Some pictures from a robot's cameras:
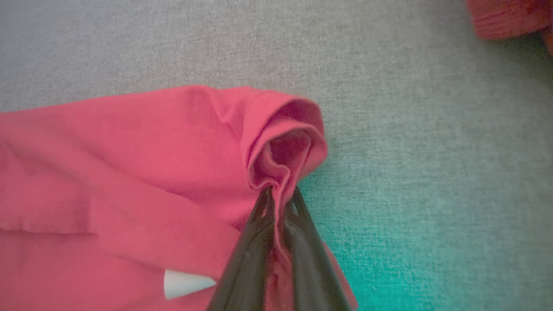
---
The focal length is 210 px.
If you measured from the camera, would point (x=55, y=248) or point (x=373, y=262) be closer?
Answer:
point (x=373, y=262)
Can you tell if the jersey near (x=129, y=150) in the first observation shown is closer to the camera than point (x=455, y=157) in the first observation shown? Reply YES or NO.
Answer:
NO
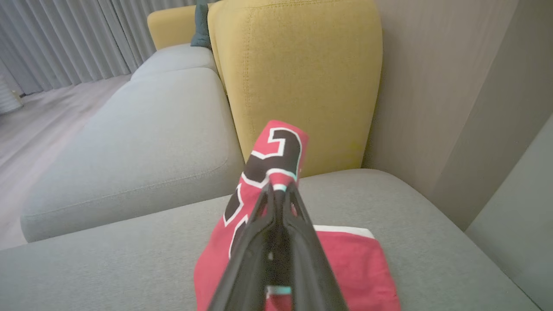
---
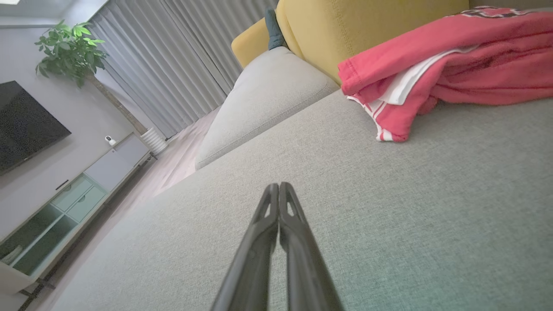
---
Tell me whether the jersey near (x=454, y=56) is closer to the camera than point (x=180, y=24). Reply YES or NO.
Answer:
YES
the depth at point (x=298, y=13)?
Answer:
around 84.8 centimeters
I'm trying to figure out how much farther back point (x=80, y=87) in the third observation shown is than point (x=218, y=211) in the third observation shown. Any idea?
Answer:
around 248.7 centimeters
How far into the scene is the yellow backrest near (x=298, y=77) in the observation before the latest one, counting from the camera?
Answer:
around 38.5 centimeters
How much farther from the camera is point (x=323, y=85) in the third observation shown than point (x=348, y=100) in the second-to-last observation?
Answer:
20.9 centimeters
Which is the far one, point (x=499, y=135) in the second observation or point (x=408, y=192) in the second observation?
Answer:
point (x=408, y=192) in the second observation
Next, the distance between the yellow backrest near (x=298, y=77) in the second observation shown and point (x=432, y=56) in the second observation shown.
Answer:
around 21.5 centimeters
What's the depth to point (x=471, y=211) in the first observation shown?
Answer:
around 8.9 centimeters
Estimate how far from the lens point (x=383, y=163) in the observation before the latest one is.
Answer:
around 50.6 centimeters
